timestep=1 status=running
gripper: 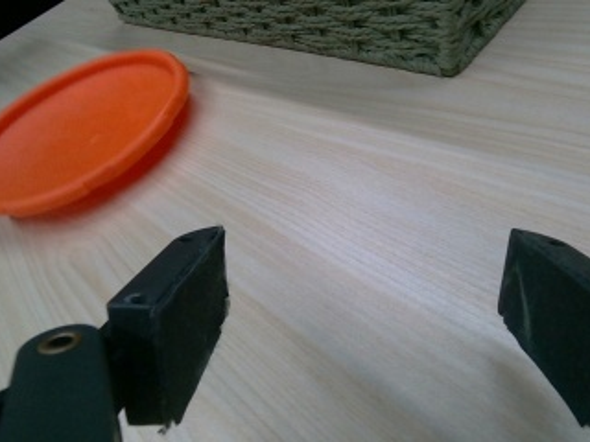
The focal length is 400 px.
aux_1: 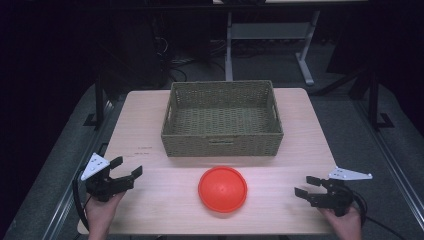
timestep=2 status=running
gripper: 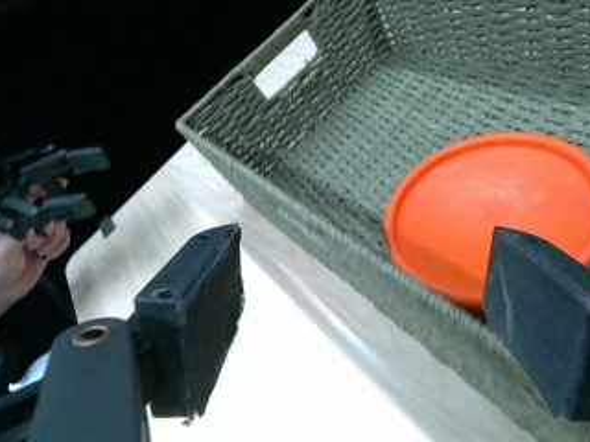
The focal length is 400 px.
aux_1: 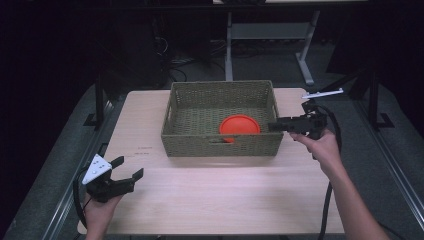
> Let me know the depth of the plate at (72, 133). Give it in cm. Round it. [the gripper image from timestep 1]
approx. 28 cm
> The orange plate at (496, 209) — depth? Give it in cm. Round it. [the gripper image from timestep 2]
approx. 28 cm
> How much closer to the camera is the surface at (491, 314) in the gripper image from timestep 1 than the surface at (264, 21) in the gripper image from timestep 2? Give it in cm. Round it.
89 cm
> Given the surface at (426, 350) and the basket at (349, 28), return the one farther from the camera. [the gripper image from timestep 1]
the basket at (349, 28)
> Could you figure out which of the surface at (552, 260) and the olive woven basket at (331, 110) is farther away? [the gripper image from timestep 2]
the olive woven basket at (331, 110)
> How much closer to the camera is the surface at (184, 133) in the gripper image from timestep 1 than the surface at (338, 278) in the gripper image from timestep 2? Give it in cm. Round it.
9 cm
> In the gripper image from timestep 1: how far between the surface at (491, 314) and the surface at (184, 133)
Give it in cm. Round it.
approx. 20 cm
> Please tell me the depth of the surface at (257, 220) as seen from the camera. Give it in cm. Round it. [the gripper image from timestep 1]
approx. 18 cm
